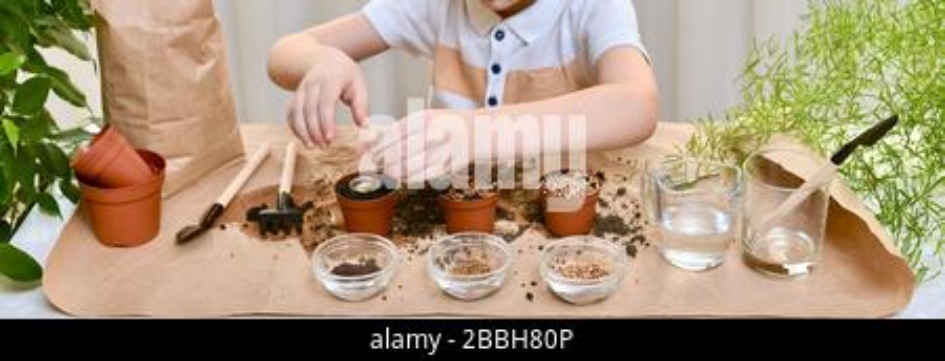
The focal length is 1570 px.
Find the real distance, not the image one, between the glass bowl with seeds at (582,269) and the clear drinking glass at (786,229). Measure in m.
Estimated: 0.192 meters.
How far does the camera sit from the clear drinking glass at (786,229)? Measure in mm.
That's 1421 millimeters.
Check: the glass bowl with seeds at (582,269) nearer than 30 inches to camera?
no
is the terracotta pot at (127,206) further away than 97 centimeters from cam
yes
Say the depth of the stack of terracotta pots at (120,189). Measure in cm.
146.5 centimeters from the camera.
